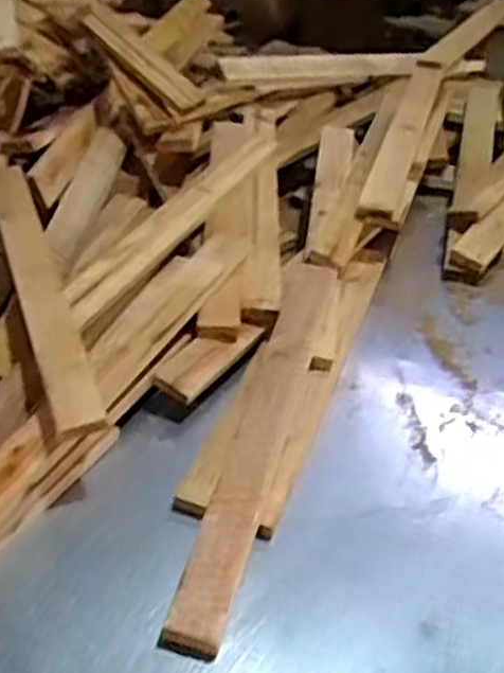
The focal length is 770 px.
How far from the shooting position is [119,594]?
2.272ft

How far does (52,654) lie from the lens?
64.2cm

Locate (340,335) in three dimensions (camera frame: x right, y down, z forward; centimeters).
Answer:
(10.9, -0.1, 95.7)

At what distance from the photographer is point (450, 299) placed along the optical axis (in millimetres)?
1089

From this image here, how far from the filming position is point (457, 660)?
0.639 metres

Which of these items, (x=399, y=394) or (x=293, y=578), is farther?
(x=399, y=394)

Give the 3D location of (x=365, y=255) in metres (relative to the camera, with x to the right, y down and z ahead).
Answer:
(0.164, -0.116, 1.124)

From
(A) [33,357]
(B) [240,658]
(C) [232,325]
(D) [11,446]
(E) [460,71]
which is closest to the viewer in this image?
(B) [240,658]

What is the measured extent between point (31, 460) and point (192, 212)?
0.423 meters

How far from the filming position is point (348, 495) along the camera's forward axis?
78.3cm

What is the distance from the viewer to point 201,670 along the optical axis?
0.628 metres

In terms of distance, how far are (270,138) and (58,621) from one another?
35.80 inches

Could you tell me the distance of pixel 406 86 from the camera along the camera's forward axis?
4.719 ft

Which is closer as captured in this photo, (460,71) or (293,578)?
(293,578)

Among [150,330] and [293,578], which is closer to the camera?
[293,578]

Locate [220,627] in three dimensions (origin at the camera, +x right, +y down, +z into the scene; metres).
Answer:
(-0.026, 0.242, 0.630)

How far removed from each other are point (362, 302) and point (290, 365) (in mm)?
202

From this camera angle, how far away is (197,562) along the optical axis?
0.679m

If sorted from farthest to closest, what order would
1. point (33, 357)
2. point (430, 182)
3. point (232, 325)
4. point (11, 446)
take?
point (430, 182) > point (232, 325) > point (33, 357) > point (11, 446)

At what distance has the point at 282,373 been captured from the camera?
2.881ft

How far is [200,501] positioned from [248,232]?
438mm

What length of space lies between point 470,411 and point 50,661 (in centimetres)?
52.6

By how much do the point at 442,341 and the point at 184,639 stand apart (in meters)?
0.542
